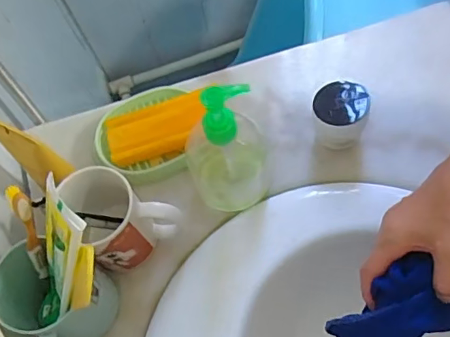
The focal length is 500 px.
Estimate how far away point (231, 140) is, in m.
0.453
